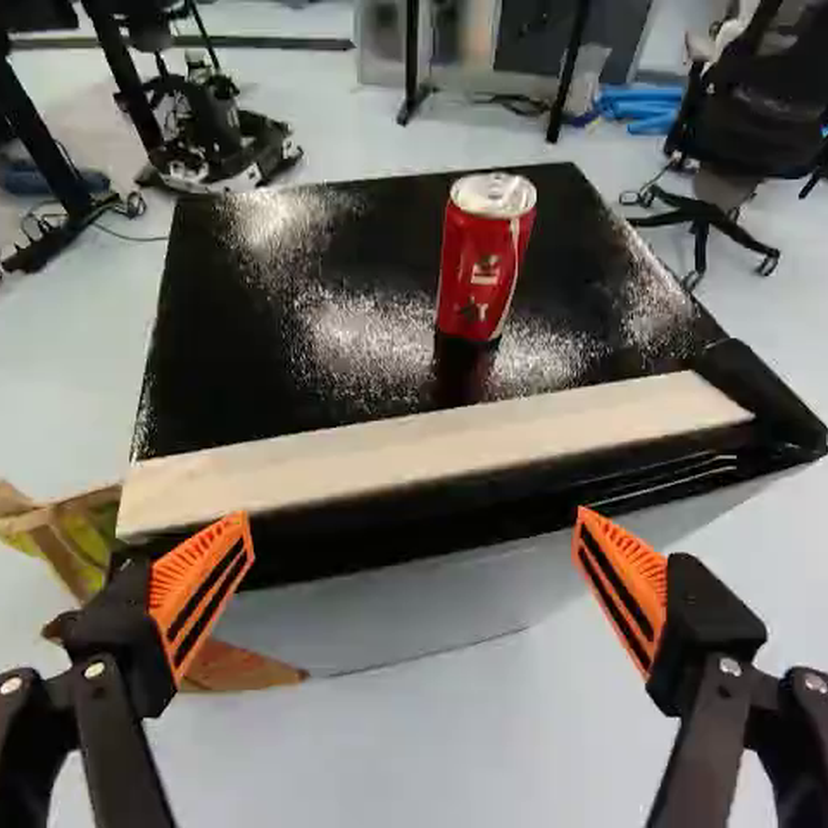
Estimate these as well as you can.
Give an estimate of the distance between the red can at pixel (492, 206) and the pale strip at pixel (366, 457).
177 millimetres

